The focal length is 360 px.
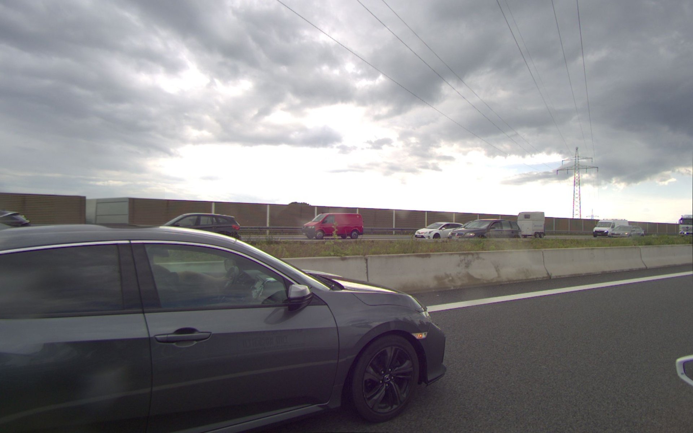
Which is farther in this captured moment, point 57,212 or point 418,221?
point 418,221

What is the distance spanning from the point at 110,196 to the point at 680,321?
32707mm

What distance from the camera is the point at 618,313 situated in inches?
237

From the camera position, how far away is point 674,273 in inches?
427

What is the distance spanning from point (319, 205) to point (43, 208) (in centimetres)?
2207

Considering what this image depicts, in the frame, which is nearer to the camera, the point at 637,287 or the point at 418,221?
the point at 637,287

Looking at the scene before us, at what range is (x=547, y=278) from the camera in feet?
31.4

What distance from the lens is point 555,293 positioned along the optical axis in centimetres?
769

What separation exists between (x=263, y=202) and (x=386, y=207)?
14.5 meters

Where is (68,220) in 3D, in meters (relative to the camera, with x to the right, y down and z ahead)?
(-20.79, 0.08, 26.35)

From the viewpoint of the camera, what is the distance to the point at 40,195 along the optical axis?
25643 mm

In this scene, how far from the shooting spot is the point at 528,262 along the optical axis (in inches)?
390

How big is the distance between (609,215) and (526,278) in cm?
5144

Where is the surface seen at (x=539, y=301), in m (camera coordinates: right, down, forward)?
(3.66, 1.52, 6.83)

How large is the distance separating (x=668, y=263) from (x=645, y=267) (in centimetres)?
231

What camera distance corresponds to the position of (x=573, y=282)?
898cm

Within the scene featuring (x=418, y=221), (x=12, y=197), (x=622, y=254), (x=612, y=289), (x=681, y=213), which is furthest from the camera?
(x=681, y=213)

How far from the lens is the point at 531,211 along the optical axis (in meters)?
39.3

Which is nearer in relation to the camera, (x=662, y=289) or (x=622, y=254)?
(x=662, y=289)

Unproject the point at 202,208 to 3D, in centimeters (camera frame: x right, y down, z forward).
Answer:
(-1284, -90, 3111)

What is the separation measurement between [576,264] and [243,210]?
90.9 ft

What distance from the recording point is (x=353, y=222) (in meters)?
27.7

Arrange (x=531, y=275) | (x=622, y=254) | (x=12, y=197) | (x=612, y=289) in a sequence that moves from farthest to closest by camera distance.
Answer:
(x=12, y=197) → (x=622, y=254) → (x=531, y=275) → (x=612, y=289)
